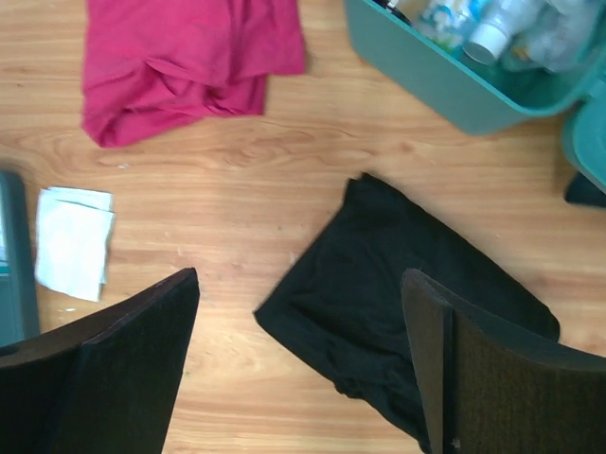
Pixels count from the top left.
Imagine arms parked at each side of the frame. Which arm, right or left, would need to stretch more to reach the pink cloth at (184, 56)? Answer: right
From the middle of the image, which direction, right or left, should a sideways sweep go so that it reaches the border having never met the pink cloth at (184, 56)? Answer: right
